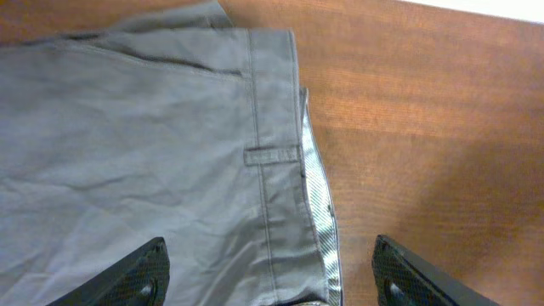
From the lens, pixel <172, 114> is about 24.8 centimeters away.
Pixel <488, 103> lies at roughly 31.5 centimeters from the camera.
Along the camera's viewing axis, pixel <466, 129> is 30.8 centimeters out.
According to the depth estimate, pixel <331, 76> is 28.6 centimeters from the camera.
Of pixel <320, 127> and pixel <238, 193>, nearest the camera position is pixel <238, 193>.
